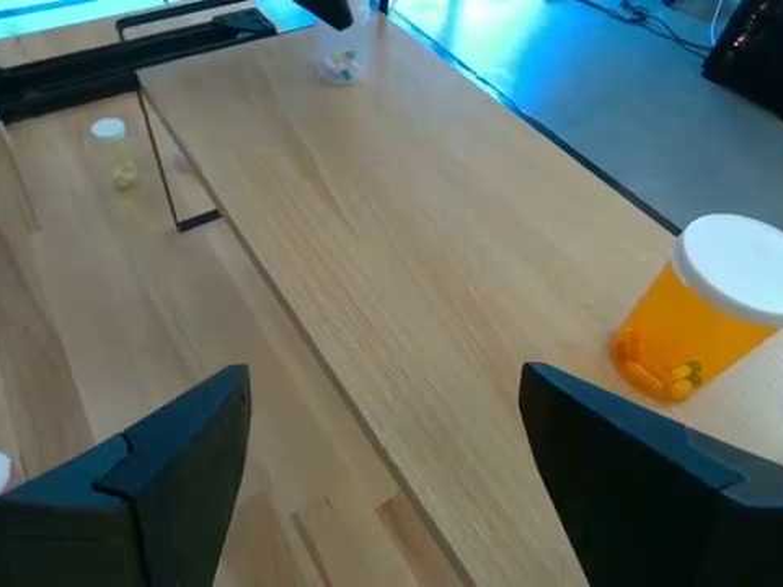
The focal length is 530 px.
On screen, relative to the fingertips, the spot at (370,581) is lower.
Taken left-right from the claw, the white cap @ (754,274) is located 12.4 cm right.
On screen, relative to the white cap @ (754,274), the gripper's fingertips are lower.
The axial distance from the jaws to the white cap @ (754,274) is 6.6 cm.
